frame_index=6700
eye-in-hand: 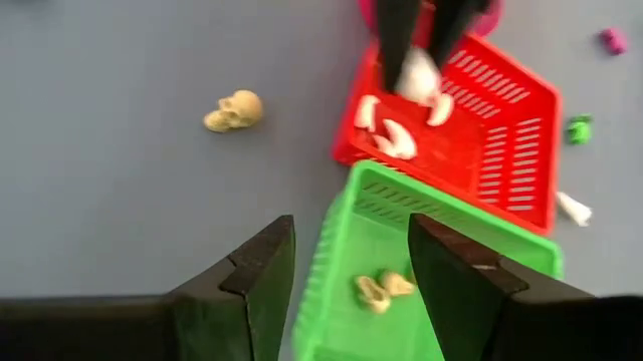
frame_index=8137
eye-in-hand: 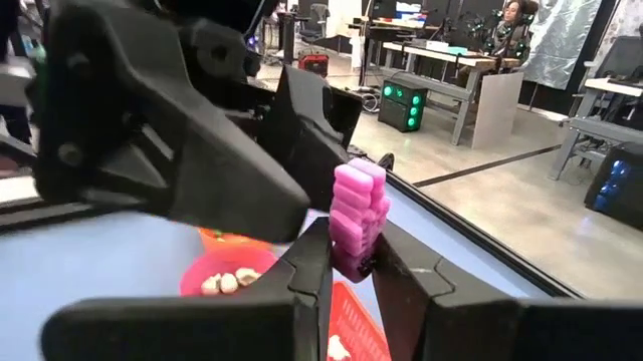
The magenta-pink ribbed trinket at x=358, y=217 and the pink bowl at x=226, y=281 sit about 35 centimetres from each other.
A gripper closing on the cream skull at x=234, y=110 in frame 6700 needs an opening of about 2 centimetres.
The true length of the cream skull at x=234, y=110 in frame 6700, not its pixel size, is 3 centimetres.
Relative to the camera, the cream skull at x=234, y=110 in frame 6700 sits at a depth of 19 centimetres.
